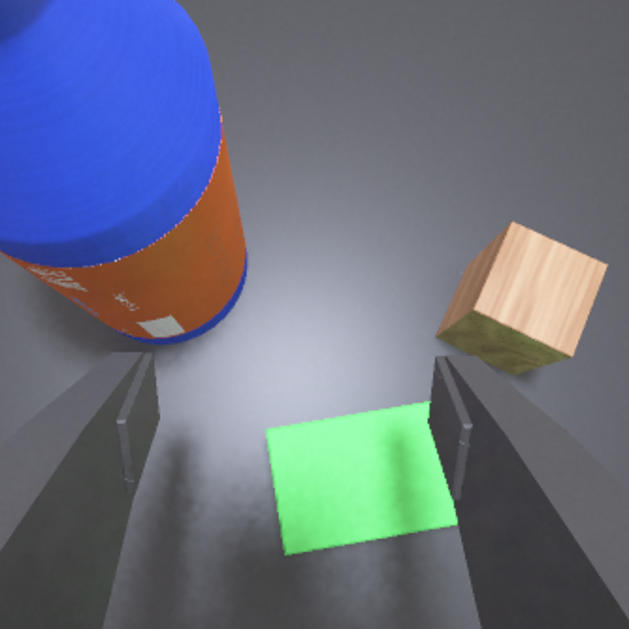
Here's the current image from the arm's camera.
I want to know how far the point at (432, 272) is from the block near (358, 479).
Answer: 9.3 cm
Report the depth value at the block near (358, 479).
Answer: 21.1 cm
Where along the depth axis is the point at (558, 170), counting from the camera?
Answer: 26.9 cm
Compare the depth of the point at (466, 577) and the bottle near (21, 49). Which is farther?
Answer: the point at (466, 577)
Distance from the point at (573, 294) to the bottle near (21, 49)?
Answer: 17.5 cm
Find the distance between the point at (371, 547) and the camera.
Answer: 23.4 cm
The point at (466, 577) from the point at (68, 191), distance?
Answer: 19.9 cm
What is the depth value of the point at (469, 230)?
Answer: 26.1 cm
